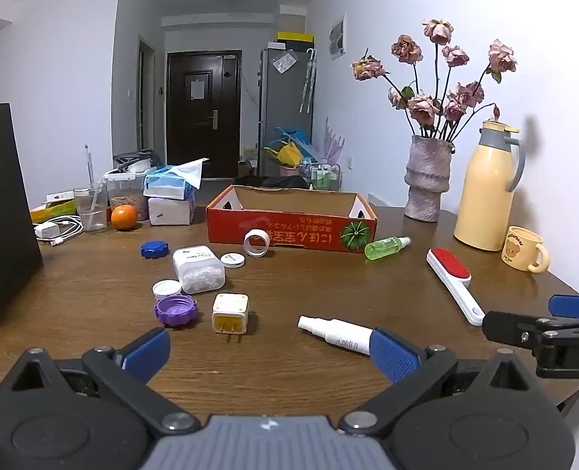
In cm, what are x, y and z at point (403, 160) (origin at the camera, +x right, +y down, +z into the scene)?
(56.4, -36.8, 144.4)

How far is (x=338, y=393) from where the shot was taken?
0.896ft

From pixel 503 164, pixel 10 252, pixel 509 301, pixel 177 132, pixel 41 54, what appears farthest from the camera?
pixel 177 132

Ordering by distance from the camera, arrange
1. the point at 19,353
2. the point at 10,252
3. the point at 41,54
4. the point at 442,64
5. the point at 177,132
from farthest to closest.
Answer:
the point at 177,132
the point at 41,54
the point at 442,64
the point at 10,252
the point at 19,353

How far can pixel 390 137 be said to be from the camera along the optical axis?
156.1 cm

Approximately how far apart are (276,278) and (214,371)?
0.713ft

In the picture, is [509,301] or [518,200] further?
[518,200]

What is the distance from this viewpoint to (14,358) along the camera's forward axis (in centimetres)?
24.3

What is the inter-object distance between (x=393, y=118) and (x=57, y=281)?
159.8cm

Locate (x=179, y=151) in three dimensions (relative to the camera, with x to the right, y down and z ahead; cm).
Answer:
(-169.7, -132.4, 457.8)

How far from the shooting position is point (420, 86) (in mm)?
1219

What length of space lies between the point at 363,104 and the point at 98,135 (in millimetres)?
2272

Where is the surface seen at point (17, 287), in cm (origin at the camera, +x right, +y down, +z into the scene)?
(-46.3, 8.3, 37.8)

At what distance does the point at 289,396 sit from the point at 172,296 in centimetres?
20.5

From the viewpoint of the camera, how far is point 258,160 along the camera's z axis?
3.372 m

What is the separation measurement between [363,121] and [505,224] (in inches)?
56.72

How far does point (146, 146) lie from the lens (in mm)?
3733

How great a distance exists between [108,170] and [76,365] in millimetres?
2989

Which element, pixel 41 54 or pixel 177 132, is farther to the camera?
pixel 177 132

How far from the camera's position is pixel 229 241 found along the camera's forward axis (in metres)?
0.599

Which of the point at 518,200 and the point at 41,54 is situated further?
the point at 41,54

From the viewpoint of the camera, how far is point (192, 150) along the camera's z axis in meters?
4.614

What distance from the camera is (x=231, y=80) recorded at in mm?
4345
